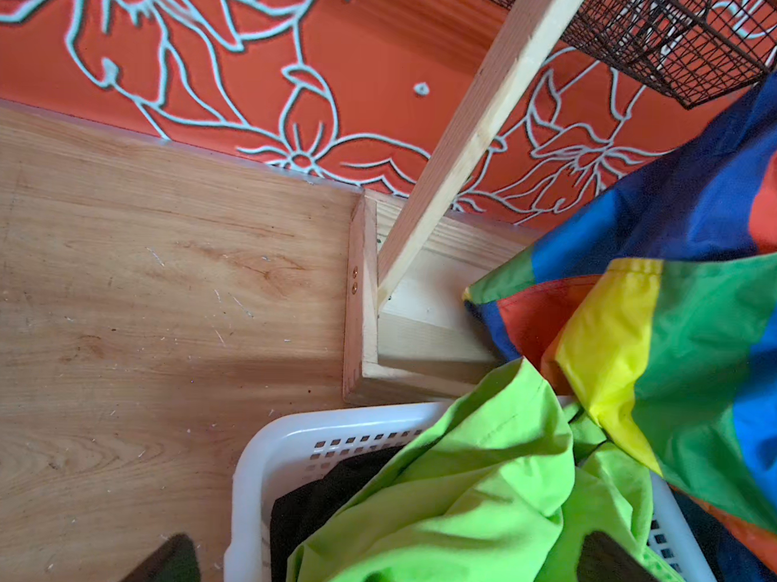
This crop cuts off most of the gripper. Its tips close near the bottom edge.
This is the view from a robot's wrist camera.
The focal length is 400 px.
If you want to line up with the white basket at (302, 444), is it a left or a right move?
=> Left.
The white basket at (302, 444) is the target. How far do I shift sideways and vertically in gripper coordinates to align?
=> 5.1 cm left / 8.0 cm down.
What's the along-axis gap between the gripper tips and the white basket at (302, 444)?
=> Approx. 12.4 cm.
